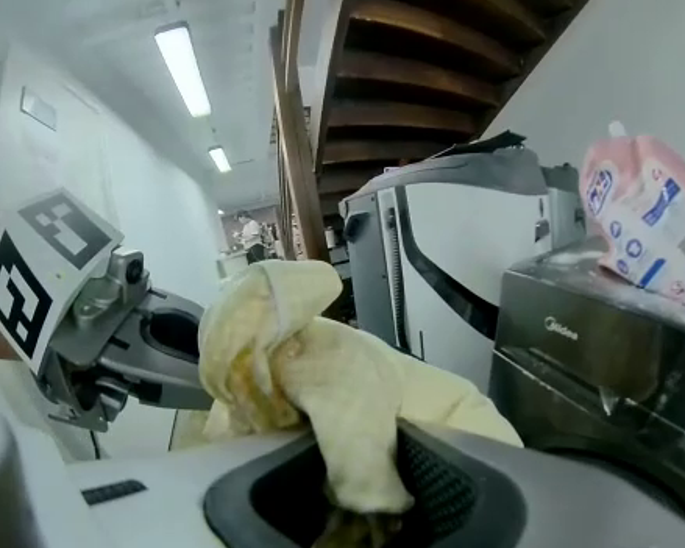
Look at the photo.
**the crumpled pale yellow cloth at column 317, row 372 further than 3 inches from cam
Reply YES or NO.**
YES

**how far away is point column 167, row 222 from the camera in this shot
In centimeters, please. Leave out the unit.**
231.2

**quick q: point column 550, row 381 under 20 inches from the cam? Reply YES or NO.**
YES

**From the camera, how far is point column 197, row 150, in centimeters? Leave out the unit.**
327.7

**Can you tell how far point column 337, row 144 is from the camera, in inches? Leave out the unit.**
55.1

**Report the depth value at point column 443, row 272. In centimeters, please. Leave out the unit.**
56.2

